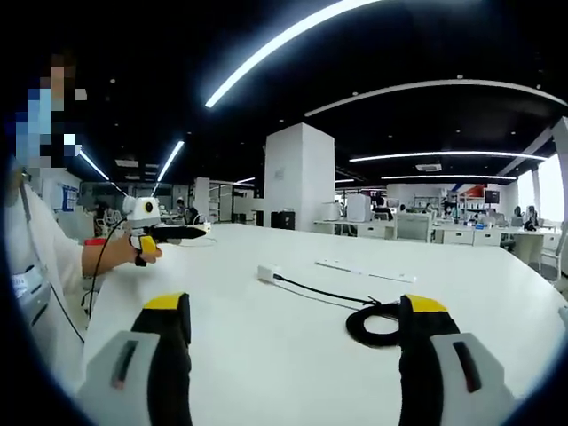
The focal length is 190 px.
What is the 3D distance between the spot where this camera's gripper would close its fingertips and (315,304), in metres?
0.192

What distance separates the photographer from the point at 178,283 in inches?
12.94

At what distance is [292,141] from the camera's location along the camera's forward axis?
3375 millimetres

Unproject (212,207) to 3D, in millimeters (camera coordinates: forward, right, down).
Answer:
(5772, -2722, -304)

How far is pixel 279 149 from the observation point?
3614 mm

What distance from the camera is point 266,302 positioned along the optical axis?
30.0cm

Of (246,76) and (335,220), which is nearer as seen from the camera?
(246,76)

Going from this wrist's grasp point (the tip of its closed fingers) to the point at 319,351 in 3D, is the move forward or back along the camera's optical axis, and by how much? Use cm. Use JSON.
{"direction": "forward", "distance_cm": 4.5}

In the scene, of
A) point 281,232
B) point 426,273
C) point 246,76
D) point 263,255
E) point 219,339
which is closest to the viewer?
point 219,339

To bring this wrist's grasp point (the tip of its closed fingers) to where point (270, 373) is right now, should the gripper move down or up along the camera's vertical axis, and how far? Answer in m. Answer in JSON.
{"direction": "down", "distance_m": 0.098}

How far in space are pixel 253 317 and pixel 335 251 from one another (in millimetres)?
518

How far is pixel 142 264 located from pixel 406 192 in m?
6.476

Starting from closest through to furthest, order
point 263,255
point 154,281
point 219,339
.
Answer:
point 219,339 < point 154,281 < point 263,255

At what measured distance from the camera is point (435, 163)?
15.430 ft

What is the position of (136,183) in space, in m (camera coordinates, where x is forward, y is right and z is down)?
(4.854, -5.705, -1.193)

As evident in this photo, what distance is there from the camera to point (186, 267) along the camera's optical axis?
44.5 centimetres

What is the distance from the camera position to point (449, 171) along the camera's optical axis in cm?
469.2

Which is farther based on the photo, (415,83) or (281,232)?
(415,83)

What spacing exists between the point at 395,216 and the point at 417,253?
150.3 cm

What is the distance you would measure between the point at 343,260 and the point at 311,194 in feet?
9.251

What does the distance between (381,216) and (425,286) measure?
3658 mm

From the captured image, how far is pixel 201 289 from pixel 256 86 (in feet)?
9.653

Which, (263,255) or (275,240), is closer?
(263,255)

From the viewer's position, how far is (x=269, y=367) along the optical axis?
0.142 m

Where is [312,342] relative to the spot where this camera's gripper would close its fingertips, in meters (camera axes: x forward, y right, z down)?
(0.062, 0.010, 0.097)

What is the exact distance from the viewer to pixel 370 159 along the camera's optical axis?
194.53 inches

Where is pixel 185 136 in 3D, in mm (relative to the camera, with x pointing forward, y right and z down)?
(3557, -2552, -1877)
